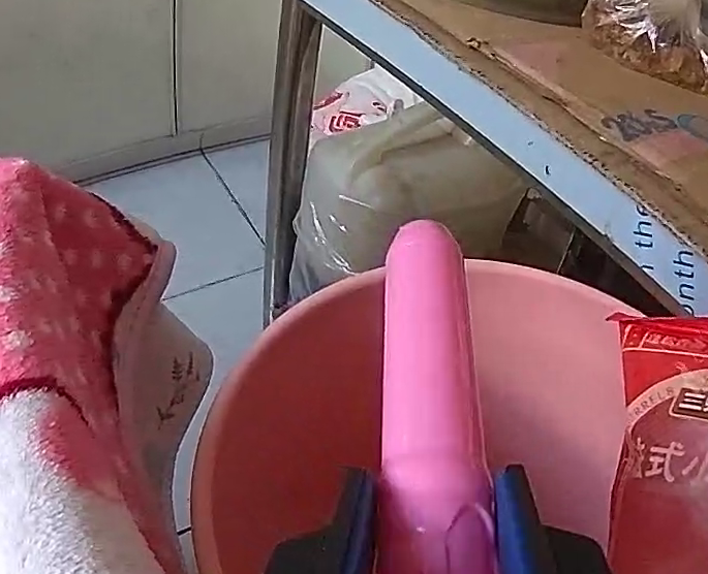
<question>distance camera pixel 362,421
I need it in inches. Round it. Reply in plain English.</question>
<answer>The distance from the camera to pixel 362,421 is 12 inches.</answer>
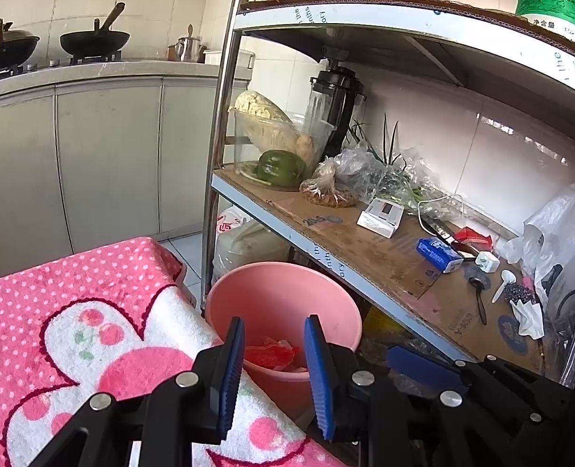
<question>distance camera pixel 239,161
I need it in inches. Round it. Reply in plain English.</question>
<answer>The distance from the camera to pixel 239,161 is 25 inches.</answer>
